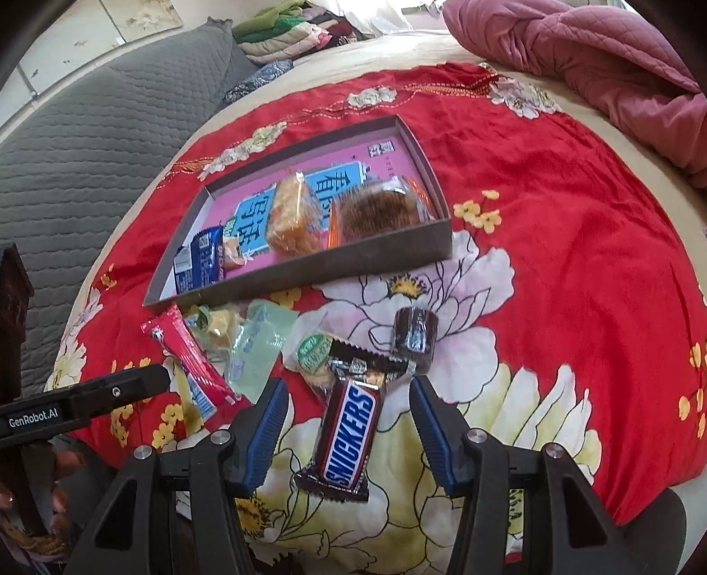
The surface at x=513, y=401 is how far from the camera?
A. 0.04 m B. 0.12 m C. 0.07 m
B
How far into the scene is the surface at x=400, y=334, counting from the camera?
A. 0.15 m B. 0.21 m
A
Is the surface at x=241, y=332 further back in the scene than the surface at x=319, y=74?
A. Yes B. No
B
How far does the surface at x=241, y=332 sit from the surface at x=513, y=401?
A. 0.42 m B. 0.09 m C. 0.04 m D. 0.19 m
D
Give me the depth of the surface at x=487, y=90.
A. 0.34 m B. 0.13 m C. 0.54 m D. 0.21 m
A
How far into the scene is the surface at x=460, y=327, counting from the camera?
A. 0.31 m B. 0.08 m C. 0.16 m
C
What's the distance to the surface at x=173, y=214 from the camera position?
A. 0.21 m B. 1.32 m C. 0.72 m D. 0.39 m
D
